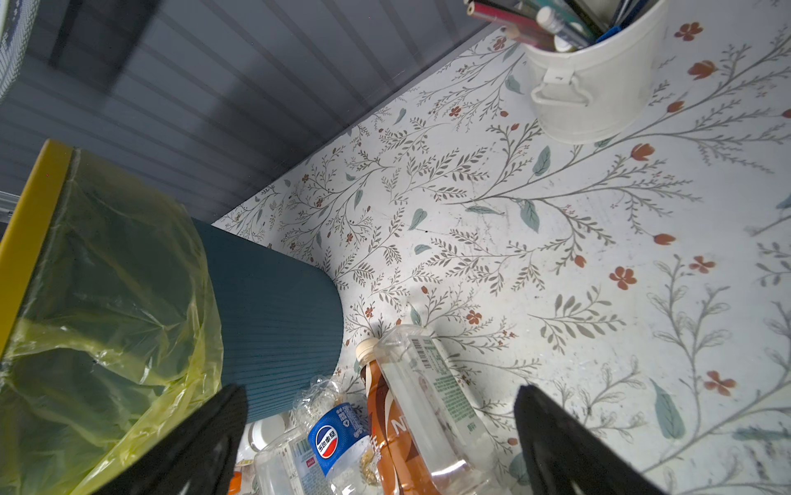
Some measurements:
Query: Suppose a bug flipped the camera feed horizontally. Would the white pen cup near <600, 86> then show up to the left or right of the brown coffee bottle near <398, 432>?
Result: Left.
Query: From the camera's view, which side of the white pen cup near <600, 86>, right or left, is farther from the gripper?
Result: Right.
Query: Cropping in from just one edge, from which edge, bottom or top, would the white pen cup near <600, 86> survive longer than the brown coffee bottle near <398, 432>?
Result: Bottom.
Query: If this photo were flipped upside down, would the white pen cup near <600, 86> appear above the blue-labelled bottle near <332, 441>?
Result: No.
